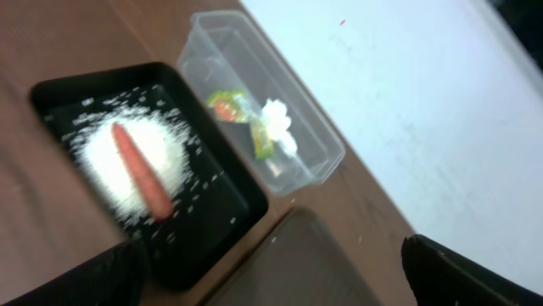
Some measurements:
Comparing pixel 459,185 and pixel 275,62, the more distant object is pixel 459,185.
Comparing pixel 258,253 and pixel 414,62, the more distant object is pixel 414,62.
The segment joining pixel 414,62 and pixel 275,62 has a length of 29.6cm.
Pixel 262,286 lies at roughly 38.0cm from the camera.
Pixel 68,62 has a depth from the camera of 36.0cm.
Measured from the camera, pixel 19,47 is 33.2cm away.
